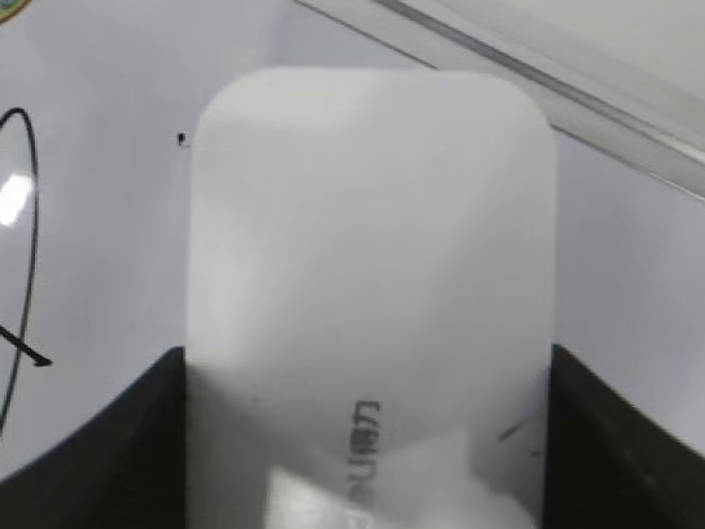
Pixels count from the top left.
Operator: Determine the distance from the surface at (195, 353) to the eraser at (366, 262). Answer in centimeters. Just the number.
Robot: 3.3
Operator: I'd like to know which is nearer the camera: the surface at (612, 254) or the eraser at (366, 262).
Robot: eraser at (366, 262)
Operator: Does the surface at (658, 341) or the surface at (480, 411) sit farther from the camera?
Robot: surface at (658, 341)
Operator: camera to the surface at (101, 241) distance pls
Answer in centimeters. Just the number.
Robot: 20.1
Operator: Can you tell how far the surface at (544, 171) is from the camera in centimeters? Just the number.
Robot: 10.8
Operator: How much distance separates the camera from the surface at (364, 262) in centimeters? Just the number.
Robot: 10.6
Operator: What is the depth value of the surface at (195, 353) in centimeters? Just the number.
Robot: 10.9
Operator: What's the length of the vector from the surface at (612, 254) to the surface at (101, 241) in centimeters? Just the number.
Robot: 15.9
